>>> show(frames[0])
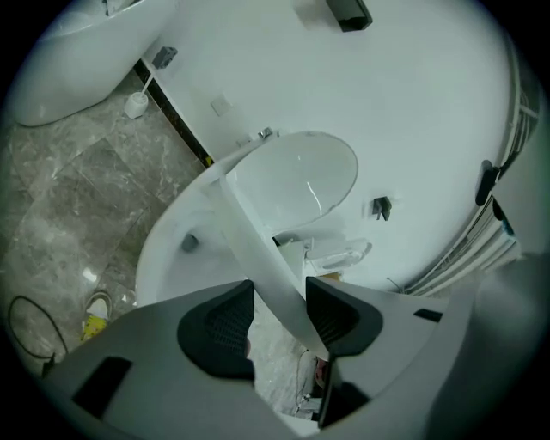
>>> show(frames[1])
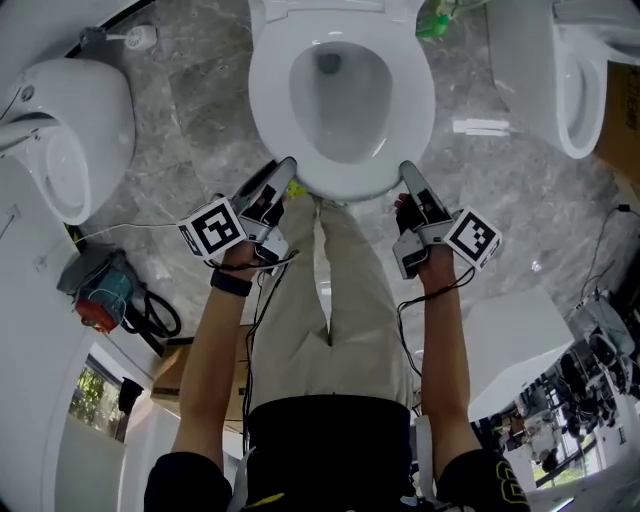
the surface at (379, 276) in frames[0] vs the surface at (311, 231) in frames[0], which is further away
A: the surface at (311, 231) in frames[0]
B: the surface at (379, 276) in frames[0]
B
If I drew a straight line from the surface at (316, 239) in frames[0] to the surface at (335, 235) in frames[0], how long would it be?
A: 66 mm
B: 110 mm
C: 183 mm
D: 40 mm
C
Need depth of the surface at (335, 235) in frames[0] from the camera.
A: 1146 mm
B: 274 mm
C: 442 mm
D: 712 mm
A
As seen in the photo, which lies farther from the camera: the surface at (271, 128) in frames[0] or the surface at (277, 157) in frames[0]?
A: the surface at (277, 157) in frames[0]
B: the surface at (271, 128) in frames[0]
B
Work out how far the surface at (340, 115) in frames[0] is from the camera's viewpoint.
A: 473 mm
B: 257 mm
A
